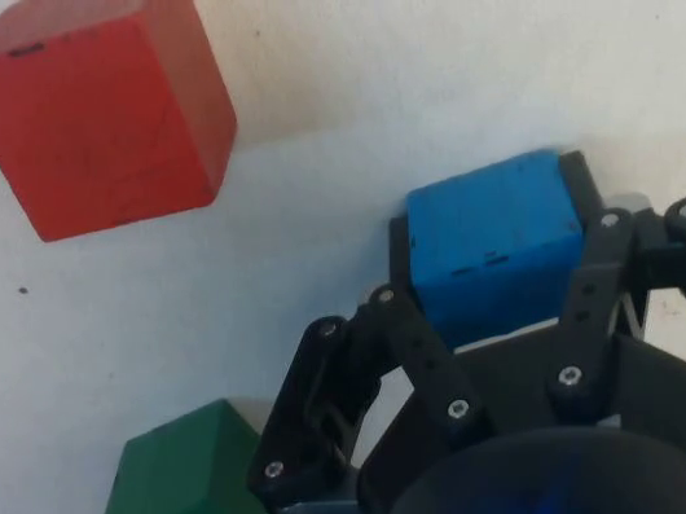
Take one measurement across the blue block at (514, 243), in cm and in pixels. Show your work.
Physical span ~ 4.9 cm
Opposite edges: (410, 278), (581, 222)
Apparent span = sqrt((581 - 410)**2 + (278 - 222)**2) = 180 px
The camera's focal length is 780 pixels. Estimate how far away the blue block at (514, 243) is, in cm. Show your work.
Distance from the camera = focal length * physical span / apparent span = 780 * 4.9 / 180 = 21.2 cm
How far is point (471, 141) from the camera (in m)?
0.249
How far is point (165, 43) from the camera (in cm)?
18.4
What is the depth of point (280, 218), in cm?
26.3
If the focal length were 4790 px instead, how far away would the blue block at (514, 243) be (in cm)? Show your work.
Distance from the camera = focal length * physical span / apparent span = 4790 * 4.9 / 180 = 130.4 cm
